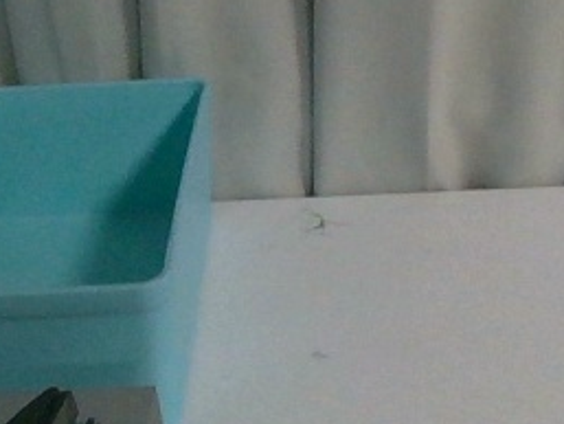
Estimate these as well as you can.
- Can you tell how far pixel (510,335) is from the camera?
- I'd say 51.4 cm.
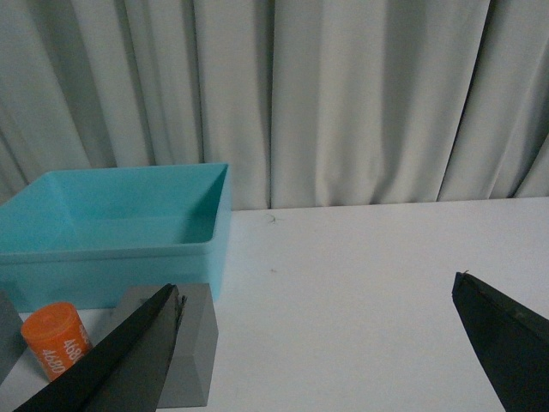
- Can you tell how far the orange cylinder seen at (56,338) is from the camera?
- I'd say 31.8 cm.
